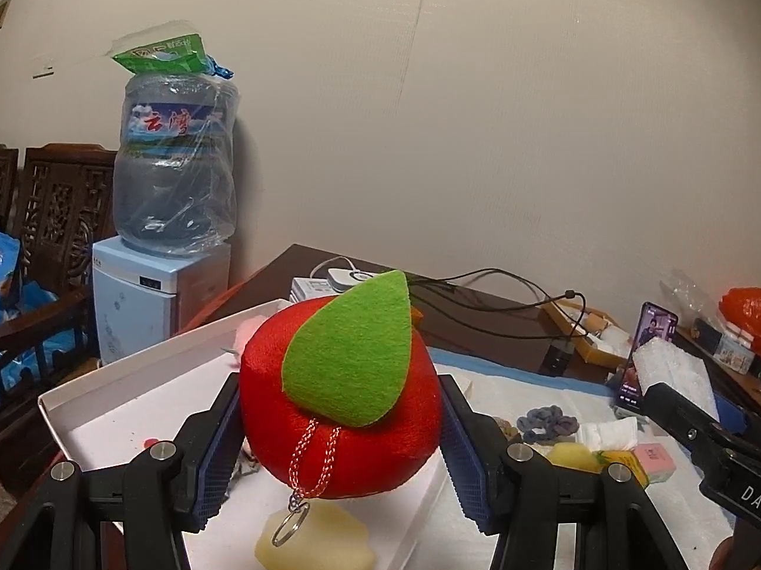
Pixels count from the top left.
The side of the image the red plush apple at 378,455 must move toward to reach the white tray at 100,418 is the left.
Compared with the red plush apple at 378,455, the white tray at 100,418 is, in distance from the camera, farther.
